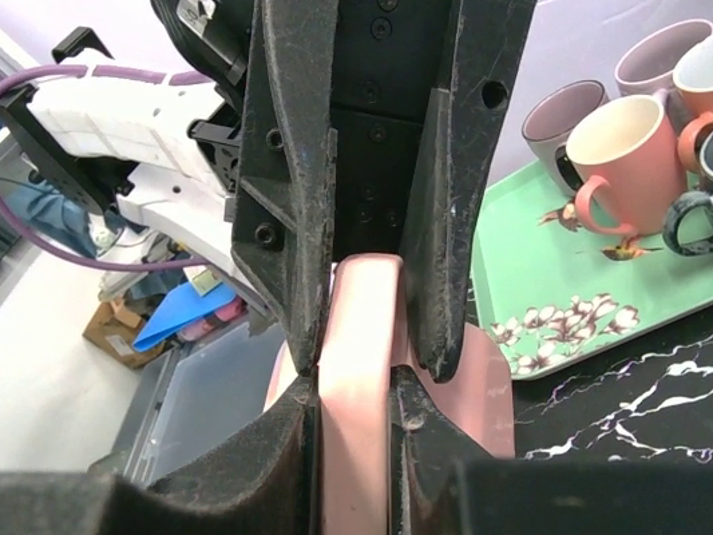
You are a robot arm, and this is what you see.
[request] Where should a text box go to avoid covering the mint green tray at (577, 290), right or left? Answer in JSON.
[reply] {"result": "left"}
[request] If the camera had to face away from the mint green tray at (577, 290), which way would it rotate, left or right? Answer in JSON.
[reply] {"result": "left"}
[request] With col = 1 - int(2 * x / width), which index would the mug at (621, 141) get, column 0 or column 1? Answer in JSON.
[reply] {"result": "column 0"}
